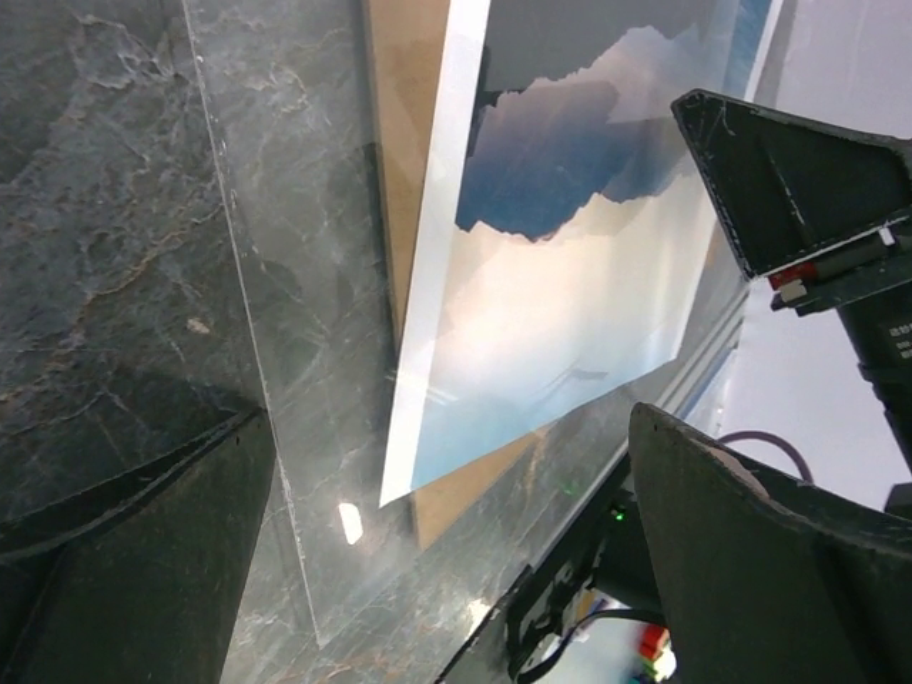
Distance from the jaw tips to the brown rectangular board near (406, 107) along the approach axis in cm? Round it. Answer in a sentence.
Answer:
The approach-axis offset between the TCP and the brown rectangular board is 6 cm.
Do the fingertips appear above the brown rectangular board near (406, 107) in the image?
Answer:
No.
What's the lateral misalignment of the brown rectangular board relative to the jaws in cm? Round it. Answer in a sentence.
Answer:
Centering the tool tip on the brown rectangular board calls for a sideways translation of 1 cm left.
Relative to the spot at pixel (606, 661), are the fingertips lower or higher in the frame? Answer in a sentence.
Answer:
In the frame, the fingertips appear higher than the spot at pixel (606, 661).
